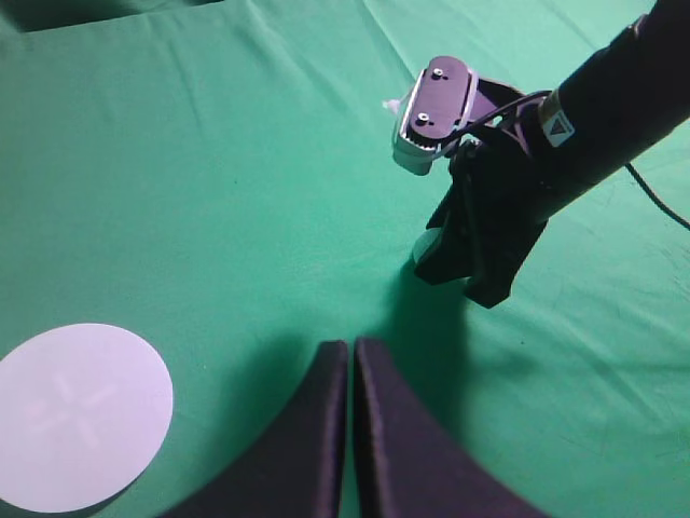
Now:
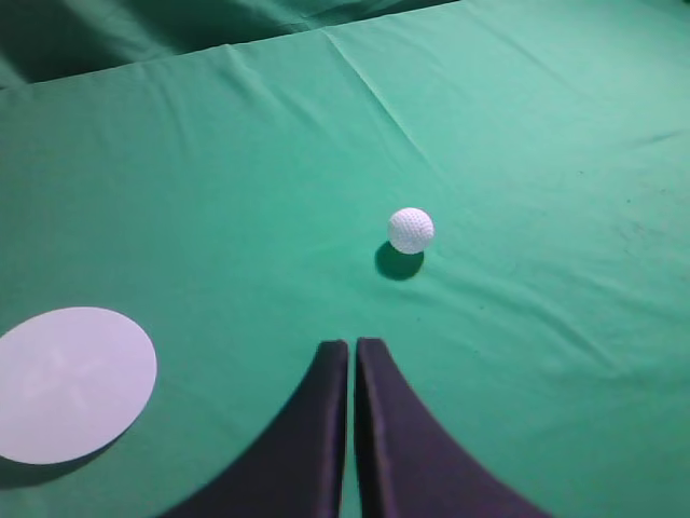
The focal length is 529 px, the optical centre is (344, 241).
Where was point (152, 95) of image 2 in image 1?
[160, 56]
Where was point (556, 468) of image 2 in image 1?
out of view
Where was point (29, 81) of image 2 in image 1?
[22, 30]
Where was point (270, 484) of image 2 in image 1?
on the gripper
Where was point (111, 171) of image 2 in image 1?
[116, 151]
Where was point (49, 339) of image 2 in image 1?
[54, 361]
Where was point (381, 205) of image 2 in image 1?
[415, 212]
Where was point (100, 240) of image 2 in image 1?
[107, 237]
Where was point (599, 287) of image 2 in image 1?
[647, 325]
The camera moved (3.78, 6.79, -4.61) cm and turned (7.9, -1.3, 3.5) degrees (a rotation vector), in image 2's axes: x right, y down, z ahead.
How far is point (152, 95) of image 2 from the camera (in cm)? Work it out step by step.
Same point in image 1: (160, 56)
Lens distortion: small
Corrected for the turn = (160, 56) rotated by (-7.9, 1.3, -3.5) degrees = (171, 146)
Parallax in y = 146 - 95 = 51 px
Pixels from centre = 146 - 241 = -95 px
Depth = (focal length × move down - pixels from centre × move ahead) / parallax = (529 × 6.79 - (-95) × (-4.61)) / 51 = (3591.91 - 437.95) / 51 = 3153.96 / 51 = 61.8 cm
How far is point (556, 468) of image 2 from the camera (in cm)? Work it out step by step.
Same point in image 1: out of view, so can't triangulate
Depth by eye ≈ 34.8 cm
